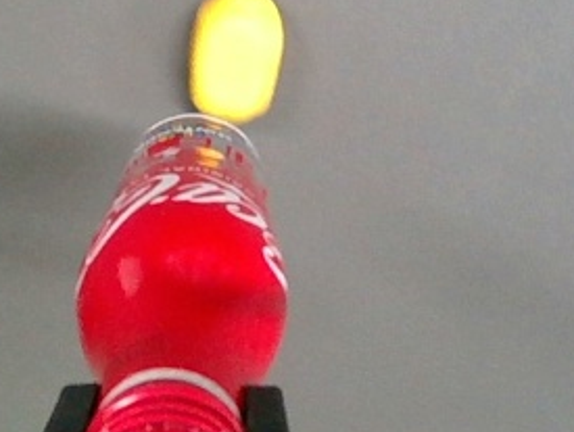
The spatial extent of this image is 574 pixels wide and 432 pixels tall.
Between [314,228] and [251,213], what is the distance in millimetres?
338

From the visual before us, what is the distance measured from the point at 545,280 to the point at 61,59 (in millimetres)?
356

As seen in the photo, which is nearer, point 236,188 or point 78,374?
point 236,188

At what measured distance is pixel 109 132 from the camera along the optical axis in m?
0.494

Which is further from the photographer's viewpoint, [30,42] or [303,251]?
[303,251]

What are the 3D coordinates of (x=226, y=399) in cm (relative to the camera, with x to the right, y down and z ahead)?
(-1.0, 3.1, 13.7)

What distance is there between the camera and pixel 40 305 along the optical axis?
0.531 m

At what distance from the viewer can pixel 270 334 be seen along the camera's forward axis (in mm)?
181

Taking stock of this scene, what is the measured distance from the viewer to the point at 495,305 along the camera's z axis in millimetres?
574

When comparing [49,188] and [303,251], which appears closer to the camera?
[49,188]

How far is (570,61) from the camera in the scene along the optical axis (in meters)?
0.517

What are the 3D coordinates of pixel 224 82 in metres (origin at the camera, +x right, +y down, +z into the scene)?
(-0.036, -0.076, 0.450)

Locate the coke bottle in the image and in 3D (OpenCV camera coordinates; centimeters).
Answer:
[180,282], at (-2.2, 1.4, 16.7)

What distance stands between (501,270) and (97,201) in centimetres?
27.6

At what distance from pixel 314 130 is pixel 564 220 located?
183 millimetres

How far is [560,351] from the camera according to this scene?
59.5 centimetres

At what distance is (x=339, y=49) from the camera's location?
0.494 meters

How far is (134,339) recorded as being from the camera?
0.159m
